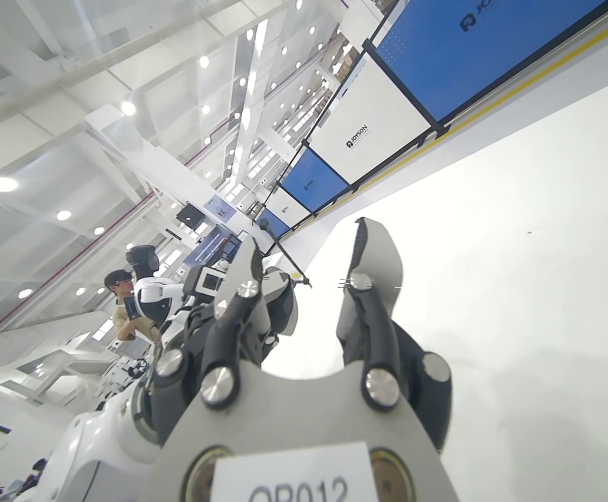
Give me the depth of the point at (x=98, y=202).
4.11 meters

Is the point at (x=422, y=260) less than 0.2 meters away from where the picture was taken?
No

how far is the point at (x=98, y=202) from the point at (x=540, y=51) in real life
6.36 meters

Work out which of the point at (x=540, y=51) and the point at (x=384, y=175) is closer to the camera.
The point at (x=540, y=51)

